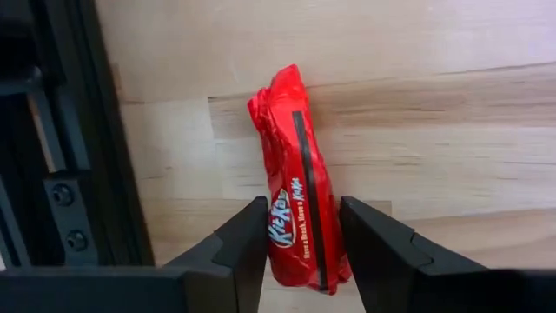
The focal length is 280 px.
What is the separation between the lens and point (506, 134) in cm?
8.9

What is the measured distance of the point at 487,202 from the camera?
9.6 cm

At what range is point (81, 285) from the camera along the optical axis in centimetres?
3.5

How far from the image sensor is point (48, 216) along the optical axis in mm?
122

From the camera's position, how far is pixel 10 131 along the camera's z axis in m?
0.11

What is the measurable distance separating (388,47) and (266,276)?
4.13 inches

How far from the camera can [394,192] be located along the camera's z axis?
10.3 cm

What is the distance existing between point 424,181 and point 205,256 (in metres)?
0.08

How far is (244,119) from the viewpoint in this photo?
4.28 inches

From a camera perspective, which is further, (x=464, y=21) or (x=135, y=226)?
(x=135, y=226)

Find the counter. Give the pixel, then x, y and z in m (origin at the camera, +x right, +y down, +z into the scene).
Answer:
[452,104], at (0.055, -0.018, 0.090)

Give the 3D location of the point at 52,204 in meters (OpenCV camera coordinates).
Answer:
(-0.085, 0.017, 0.103)

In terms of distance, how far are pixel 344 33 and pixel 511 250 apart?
0.313 feet

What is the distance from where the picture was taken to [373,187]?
104 mm

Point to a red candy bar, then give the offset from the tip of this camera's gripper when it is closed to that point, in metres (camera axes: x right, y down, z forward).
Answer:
[297, 186], offset (-0.005, -0.011, -0.022)

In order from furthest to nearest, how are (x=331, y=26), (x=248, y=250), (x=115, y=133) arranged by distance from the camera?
(x=115, y=133)
(x=331, y=26)
(x=248, y=250)

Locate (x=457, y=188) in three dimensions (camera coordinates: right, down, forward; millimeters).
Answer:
(61, 10, 97)

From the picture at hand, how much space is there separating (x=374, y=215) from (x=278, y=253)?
3.3cm

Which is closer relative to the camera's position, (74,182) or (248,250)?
(248,250)
